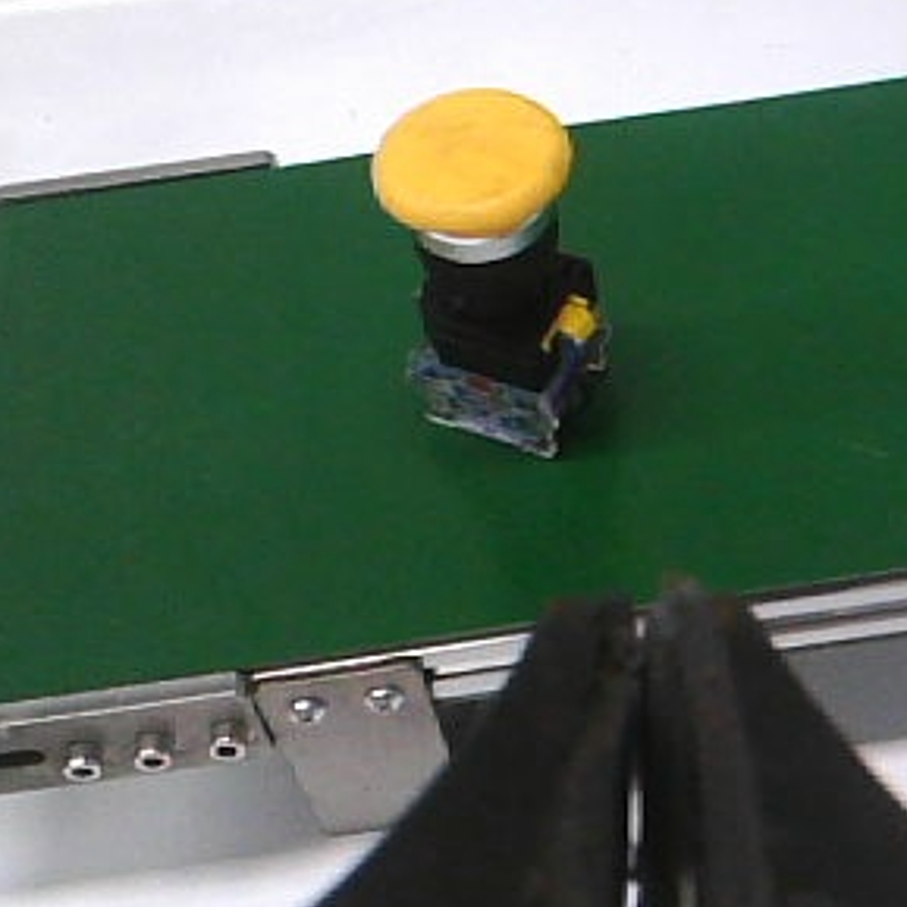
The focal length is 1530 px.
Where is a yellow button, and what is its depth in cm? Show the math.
Pixel: (472, 161)
Edges: (375, 161), (569, 161)
Size in the image = 569 - 375 = 194 px
Actual size: about 3.7 cm
Distance = focal length * actual size / size in the image = 1530 * 3.7 / 194 = 29.2 cm
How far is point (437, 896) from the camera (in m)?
0.071
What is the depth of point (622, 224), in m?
0.378
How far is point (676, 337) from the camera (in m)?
0.353
